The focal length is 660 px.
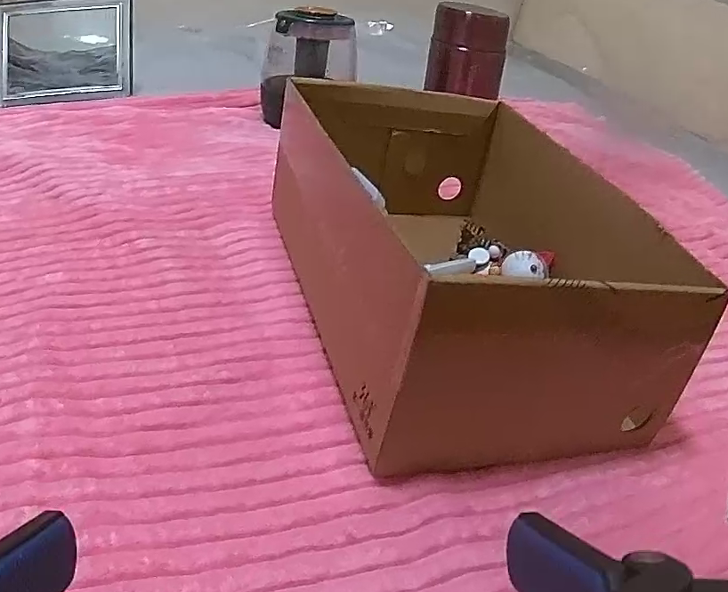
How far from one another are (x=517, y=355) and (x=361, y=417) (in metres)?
0.099

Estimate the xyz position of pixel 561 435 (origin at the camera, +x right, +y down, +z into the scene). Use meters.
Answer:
(0.123, 0.084, 0.393)

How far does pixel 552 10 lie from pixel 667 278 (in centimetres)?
147.3

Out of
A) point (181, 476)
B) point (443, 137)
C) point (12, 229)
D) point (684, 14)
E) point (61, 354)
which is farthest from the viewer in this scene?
point (684, 14)

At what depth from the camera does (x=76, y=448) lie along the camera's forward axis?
13.82 inches

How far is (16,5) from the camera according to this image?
856 mm

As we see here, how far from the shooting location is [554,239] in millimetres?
554

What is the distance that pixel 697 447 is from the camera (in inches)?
17.34

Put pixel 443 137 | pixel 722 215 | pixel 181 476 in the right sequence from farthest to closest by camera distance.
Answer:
pixel 722 215 > pixel 443 137 > pixel 181 476

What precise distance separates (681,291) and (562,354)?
0.083 meters

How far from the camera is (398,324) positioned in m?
0.328

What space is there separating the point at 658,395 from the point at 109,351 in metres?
0.369

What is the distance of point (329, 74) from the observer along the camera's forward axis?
84.1 cm

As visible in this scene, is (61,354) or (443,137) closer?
(61,354)

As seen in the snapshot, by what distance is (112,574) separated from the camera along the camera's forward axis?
0.285 meters

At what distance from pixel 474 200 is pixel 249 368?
345 mm

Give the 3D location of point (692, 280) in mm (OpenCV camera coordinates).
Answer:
(218, -14, 402)

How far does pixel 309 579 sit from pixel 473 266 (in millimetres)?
308

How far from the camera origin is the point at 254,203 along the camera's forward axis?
64.5 cm

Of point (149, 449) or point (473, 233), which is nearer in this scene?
point (149, 449)

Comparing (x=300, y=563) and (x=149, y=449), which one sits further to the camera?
(x=149, y=449)

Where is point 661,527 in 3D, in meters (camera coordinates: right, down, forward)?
(0.189, 0.138, 0.368)

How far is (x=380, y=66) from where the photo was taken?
1.246m
